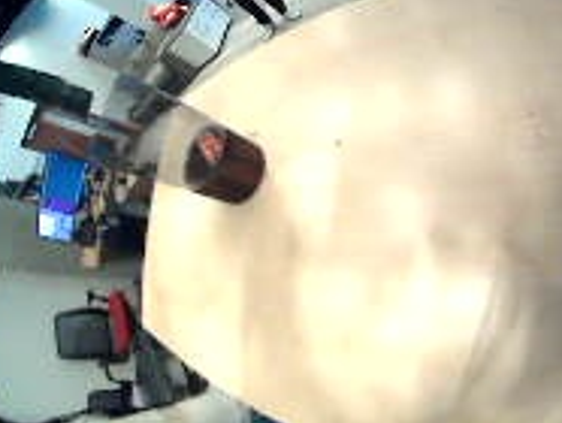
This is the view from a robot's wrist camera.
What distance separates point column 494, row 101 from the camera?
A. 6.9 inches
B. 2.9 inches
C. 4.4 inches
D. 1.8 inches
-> A
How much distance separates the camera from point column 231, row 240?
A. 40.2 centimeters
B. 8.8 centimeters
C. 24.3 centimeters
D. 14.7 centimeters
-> A
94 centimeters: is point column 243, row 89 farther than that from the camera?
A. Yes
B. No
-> B
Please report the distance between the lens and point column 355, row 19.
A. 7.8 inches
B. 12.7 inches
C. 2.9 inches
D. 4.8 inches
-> B
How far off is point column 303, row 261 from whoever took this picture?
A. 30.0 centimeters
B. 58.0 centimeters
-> A
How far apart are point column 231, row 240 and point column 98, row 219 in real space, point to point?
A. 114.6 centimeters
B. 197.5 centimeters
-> A
